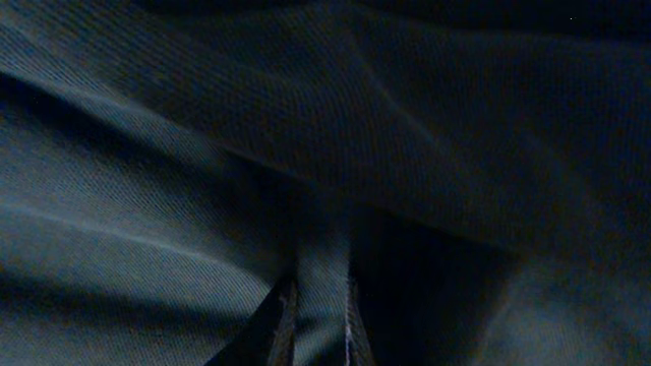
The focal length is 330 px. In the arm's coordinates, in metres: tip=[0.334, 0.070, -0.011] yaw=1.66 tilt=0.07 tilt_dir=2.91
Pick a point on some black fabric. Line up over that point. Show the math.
Black fabric: pixel (390, 147)
Going straight down, the gripper lands at: (321, 295)
Offset right in the picture ≈ 0.016 m
Offset up in the picture ≈ 0.046 m
Picture right, in the arm's axes = (cos(yaw), sin(yaw)) = (cos(1.66), sin(1.66)) = (-0.089, 0.996)
Picture up, in the arm's axes = (-sin(yaw), cos(yaw)) = (-0.996, -0.089)
Move = offset right × picture right + offset up × picture up = 0.016 × (-0.089, 0.996) + 0.046 × (-0.996, -0.089) = (-0.047, 0.012) m
Target = tip + move = (0.334, 0.070) + (-0.047, 0.012) = (0.287, 0.082) m
Distance to move = √((-0.047)² + 0.012²) = 0.049 m
Lined up before moving (within 0.02 m)? 0.049 ≥ 0.02, so no
